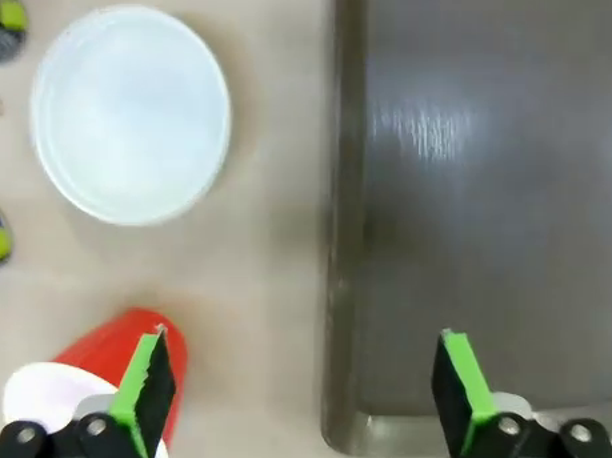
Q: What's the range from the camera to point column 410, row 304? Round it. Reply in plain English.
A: By my estimate, point column 410, row 304 is 30 cm from the camera.
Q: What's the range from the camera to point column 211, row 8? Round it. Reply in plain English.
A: By my estimate, point column 211, row 8 is 26 cm from the camera.
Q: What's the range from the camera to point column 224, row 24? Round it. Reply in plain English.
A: By my estimate, point column 224, row 24 is 26 cm from the camera.
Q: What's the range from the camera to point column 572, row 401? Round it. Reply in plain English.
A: By my estimate, point column 572, row 401 is 32 cm from the camera.
